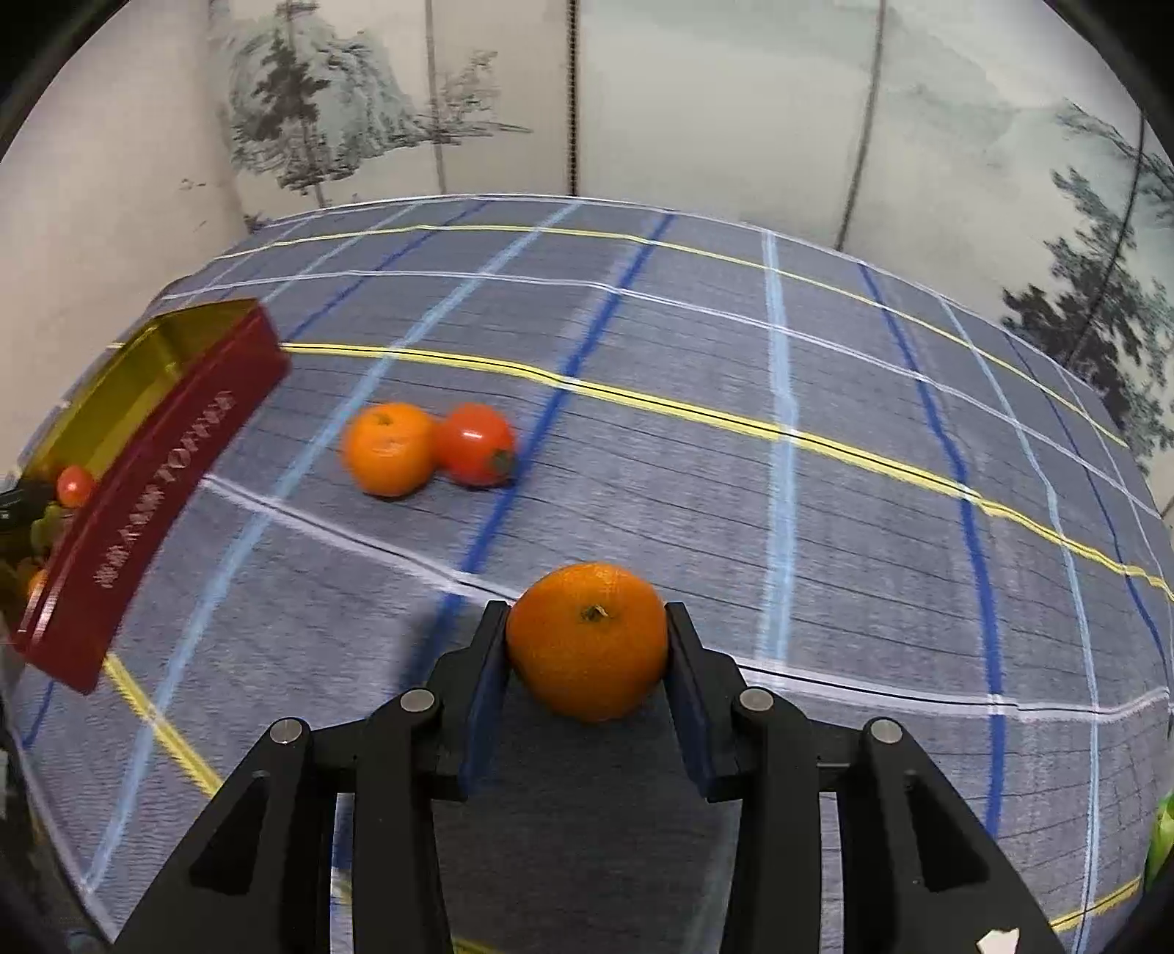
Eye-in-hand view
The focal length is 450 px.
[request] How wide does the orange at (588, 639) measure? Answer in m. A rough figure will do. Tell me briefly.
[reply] Edge to edge, the orange at (588, 639) spans 0.04 m.
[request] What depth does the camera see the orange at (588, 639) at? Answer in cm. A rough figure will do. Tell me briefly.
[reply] The estimated depth of the orange at (588, 639) from the camera is 9 cm.
